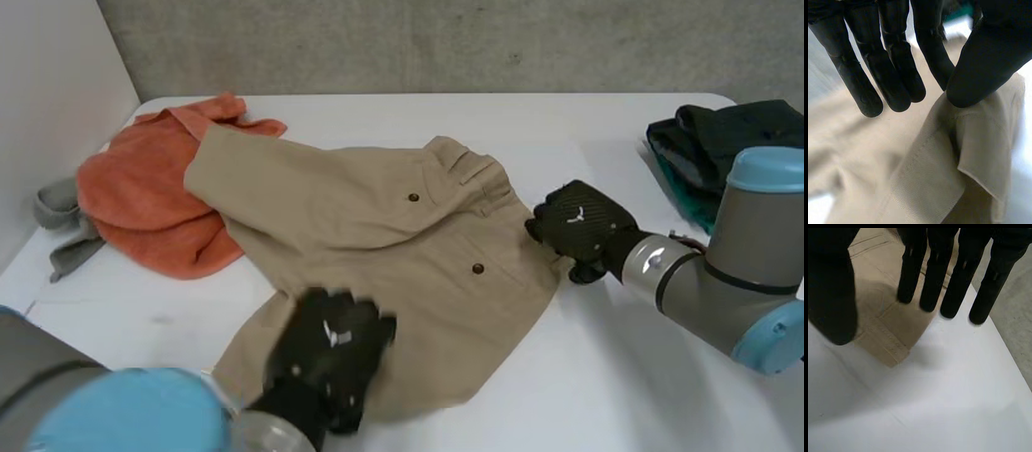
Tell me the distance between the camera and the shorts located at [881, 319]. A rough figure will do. roughly 18 cm
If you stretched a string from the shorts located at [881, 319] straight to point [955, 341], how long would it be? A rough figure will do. roughly 14 cm
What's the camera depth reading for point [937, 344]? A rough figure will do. roughly 23 cm
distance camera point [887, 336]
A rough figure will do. roughly 17 cm
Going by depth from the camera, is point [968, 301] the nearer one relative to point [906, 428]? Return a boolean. false
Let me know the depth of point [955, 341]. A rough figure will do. roughly 28 cm
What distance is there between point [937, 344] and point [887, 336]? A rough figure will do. roughly 8 cm
